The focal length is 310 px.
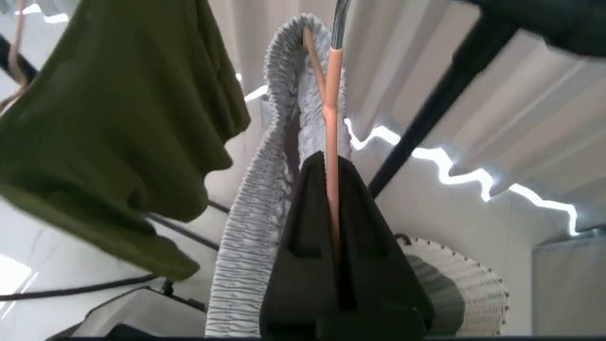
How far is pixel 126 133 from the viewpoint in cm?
46.2

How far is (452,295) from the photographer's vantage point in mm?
915

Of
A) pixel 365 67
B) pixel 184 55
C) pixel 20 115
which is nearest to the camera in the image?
pixel 20 115

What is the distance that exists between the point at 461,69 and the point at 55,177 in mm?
464

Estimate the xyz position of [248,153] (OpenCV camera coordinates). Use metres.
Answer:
(-0.225, -0.072, 1.348)

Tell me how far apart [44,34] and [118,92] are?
165.1cm

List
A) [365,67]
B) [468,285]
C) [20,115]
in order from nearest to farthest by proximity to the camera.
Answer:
[20,115] → [468,285] → [365,67]

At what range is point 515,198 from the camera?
53.95 inches

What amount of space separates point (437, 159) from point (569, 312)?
28.60 inches

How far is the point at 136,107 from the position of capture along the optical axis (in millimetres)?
461

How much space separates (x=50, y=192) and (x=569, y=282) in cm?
155.0

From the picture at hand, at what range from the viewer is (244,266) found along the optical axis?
179 millimetres

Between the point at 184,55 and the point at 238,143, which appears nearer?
the point at 184,55

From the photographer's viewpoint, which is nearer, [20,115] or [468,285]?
[20,115]

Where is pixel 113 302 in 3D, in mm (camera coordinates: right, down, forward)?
(-530, 376, 858)

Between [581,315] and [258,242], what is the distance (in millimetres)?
1381

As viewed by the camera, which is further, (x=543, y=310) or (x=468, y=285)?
(x=543, y=310)

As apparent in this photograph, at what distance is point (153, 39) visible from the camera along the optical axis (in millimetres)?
439

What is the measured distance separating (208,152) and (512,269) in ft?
4.289

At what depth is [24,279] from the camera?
107.1 centimetres

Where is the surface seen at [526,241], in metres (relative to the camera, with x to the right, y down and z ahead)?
(0.981, 0.306, 1.297)

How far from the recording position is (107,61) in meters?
0.382

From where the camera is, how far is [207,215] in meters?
1.219
